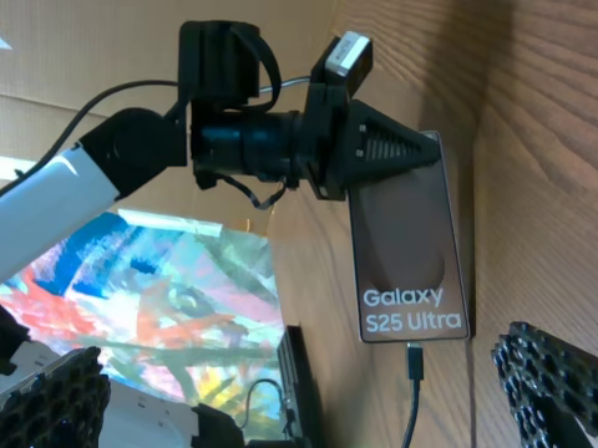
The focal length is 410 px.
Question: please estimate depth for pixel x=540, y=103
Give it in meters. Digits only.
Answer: 0.266

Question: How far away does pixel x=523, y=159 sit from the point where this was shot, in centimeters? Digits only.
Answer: 27.0

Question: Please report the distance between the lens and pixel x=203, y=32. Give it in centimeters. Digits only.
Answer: 31.4

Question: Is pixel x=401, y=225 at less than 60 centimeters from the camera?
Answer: Yes.

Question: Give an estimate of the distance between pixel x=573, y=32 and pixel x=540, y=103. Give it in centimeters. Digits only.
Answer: 4.3

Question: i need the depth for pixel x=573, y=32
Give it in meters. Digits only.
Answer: 0.251

